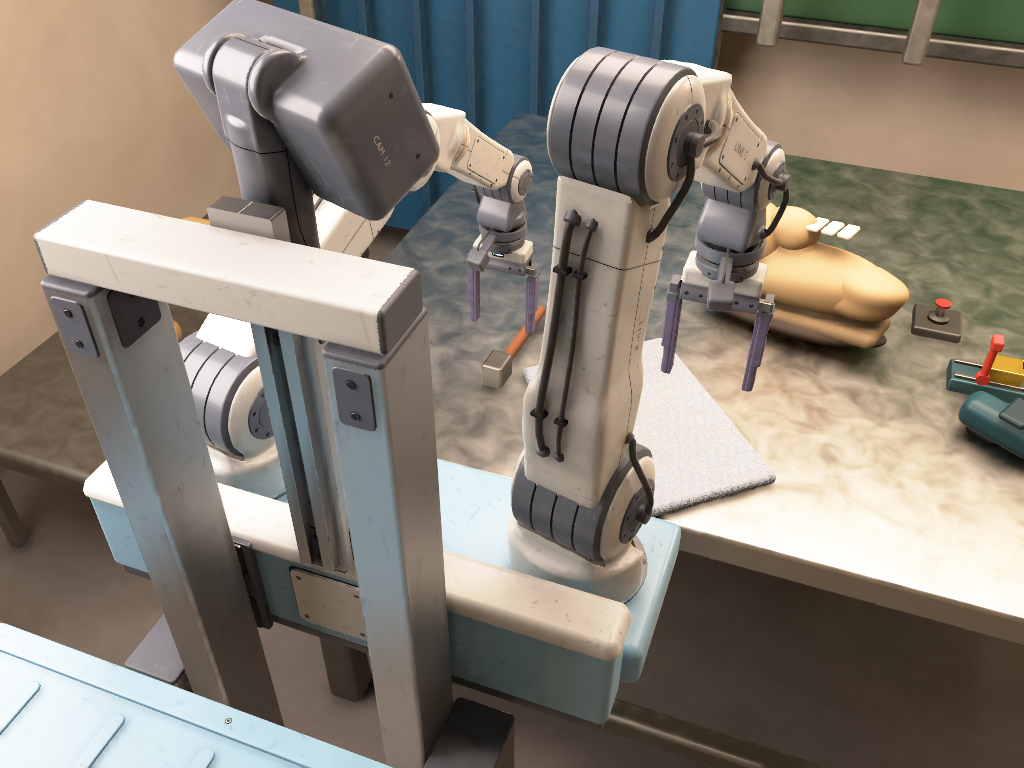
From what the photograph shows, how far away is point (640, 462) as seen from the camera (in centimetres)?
79.7

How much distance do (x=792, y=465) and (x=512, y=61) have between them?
1827 millimetres

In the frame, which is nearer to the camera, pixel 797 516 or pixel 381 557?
pixel 381 557

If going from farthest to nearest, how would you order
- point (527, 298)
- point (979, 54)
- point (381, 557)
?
point (979, 54)
point (527, 298)
point (381, 557)

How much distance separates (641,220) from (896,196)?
62.48 inches

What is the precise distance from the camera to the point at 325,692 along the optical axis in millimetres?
2008

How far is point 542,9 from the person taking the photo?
8.644 feet

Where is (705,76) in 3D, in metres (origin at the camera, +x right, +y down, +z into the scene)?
(0.138, -0.219, 0.668)

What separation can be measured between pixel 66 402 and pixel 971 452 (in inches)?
71.74

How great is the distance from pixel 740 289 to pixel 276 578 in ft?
1.746

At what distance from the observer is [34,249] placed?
2.480m

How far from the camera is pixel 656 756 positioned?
6.226ft

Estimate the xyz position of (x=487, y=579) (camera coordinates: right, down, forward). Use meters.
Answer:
(-0.020, 0.163, 0.781)

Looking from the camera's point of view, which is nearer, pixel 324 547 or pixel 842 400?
pixel 324 547

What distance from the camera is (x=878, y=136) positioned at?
2813 mm

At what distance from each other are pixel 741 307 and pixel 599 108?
41.8 cm

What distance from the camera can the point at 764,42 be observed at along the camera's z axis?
2342 mm

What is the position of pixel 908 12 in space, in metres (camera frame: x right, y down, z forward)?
(1.021, -0.956, 2.414)

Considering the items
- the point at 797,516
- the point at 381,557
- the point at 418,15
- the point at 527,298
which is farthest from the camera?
the point at 418,15

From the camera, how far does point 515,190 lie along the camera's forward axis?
1286 mm

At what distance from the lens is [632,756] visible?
6.225 feet

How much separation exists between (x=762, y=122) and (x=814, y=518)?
6.336 ft
